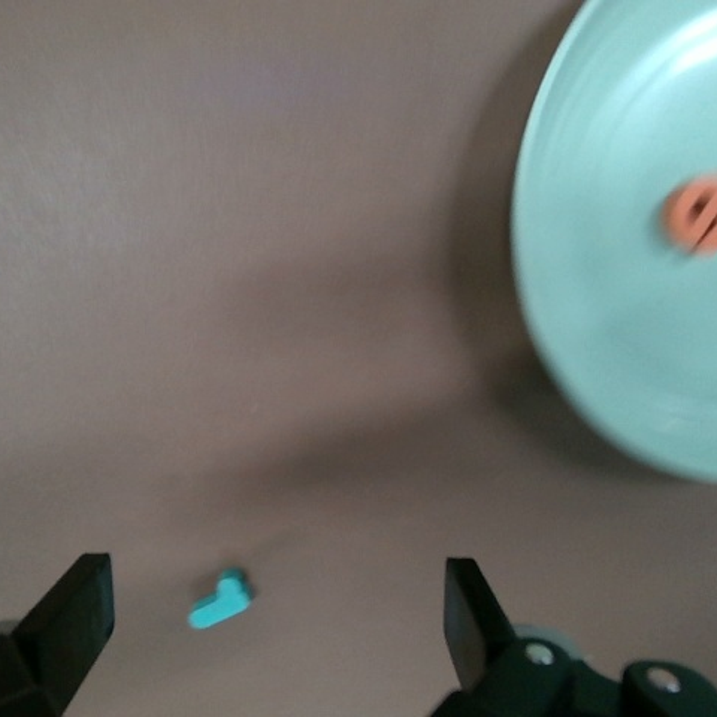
distance from camera to the green plate at pixel (668, 344) (cm): 22.0
lateral gap from the fingertips to the green plate at pixel (668, 344) (cm; positive means right): +14.4
Up/down to aim the jaws at the green plate at pixel (668, 344) (camera frame): up
